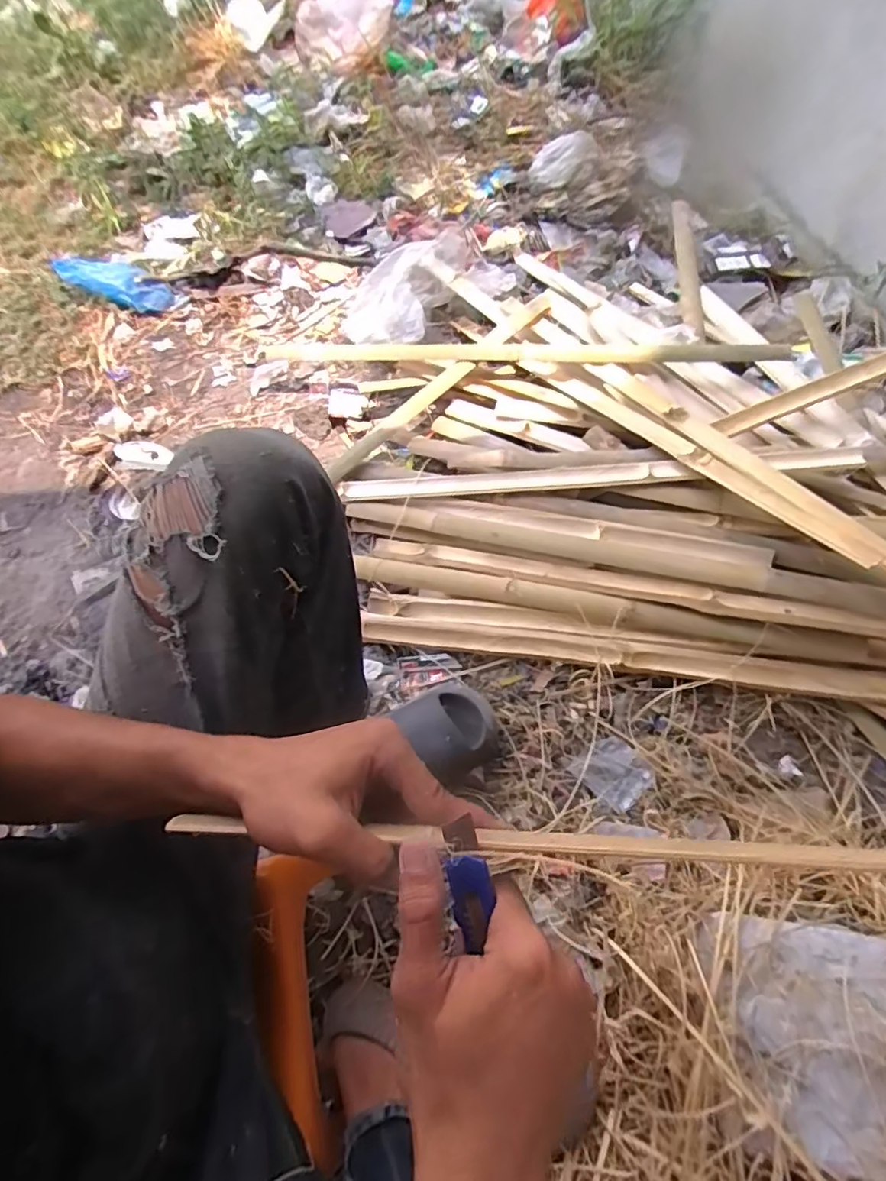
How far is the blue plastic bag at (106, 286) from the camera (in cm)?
116.4
